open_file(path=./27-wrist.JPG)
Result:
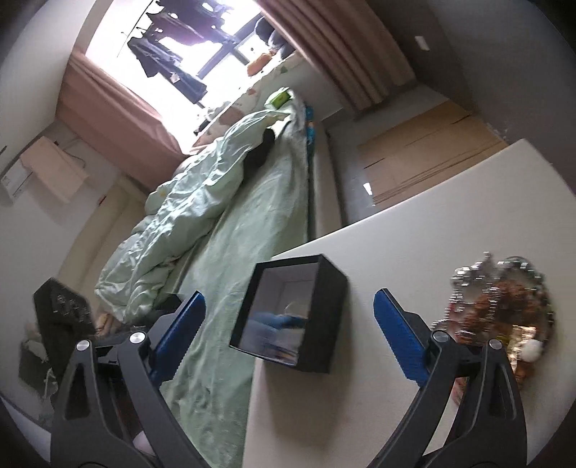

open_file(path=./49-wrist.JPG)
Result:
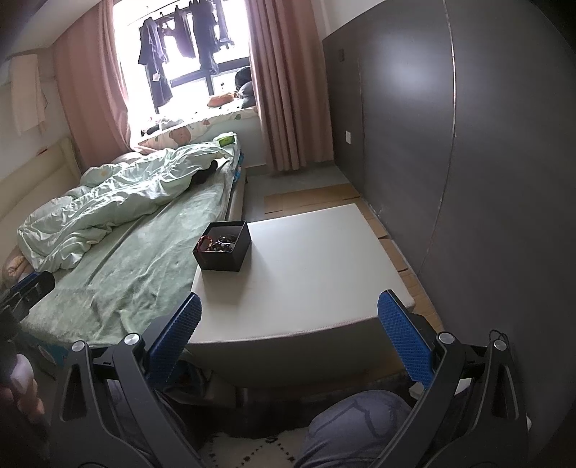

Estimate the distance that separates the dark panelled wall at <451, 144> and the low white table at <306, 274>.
60.4 cm.
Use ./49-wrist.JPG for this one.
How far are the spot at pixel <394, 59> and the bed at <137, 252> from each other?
121.9 cm.
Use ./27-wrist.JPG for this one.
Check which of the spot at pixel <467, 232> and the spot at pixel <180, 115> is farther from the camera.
The spot at pixel <180, 115>.
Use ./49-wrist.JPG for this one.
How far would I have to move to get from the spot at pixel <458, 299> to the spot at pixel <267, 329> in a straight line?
68.2 cm.
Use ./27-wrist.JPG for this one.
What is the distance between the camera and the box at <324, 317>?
20.2 cm.
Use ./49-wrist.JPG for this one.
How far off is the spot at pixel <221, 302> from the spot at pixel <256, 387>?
40.4 cm.
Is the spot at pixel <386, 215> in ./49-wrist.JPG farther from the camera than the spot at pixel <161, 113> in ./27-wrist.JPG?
No.
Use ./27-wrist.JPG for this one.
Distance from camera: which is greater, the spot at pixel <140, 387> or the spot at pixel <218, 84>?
The spot at pixel <218, 84>.
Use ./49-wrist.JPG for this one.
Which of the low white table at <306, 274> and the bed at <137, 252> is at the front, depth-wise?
The low white table.
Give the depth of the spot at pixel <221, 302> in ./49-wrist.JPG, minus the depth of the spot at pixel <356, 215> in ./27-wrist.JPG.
-50.8 cm.
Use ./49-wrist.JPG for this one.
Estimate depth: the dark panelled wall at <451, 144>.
52.3 cm.
